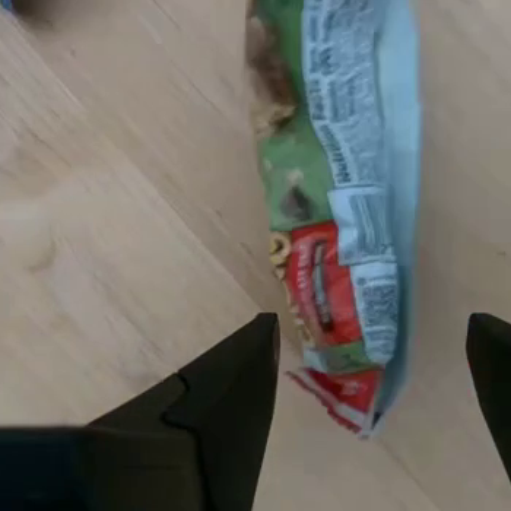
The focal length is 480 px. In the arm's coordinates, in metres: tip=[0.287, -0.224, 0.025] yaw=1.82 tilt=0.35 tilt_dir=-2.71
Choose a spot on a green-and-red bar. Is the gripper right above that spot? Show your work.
Green-and-red bar: pixel (335, 205)
Spot straight below the gripper: (374, 330)
Offset right in the image ≈ -0.008 m
Offset up in the image ≈ 0.028 m
Image right, in the arm's axes = (cos(yaw), sin(yaw)) = (cos(1.82), sin(1.82)) = (-0.247, 0.969)
Image up, in the arm's axes = (-sin(yaw), cos(yaw)) = (-0.969, -0.247)
Move = offset right × image right + offset up × image up = -0.008 × (-0.247, 0.969) + 0.028 × (-0.969, -0.247) = (-0.025, -0.015) m
New position = tip + move = (0.287, -0.224) + (-0.025, -0.015) = (0.262, -0.239) m
Distance to move = √((-0.025)² + (-0.015)²) = 0.029 m
Lined up (within 0.02 m)? 0.029 ≥ 0.02, so no
